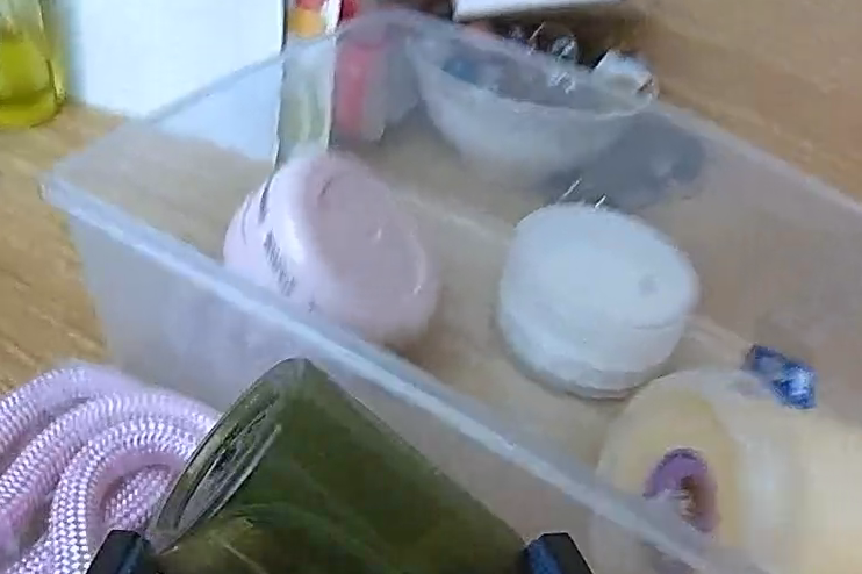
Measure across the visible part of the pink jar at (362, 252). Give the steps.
Real span ≈ 6.1 cm
Endpoints: (250, 195), (439, 291)
Apparent span = √((439 − 250)² + (291 − 195)²) = 212 px
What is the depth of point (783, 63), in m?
0.262
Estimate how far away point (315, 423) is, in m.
0.097
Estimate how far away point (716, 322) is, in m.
0.244
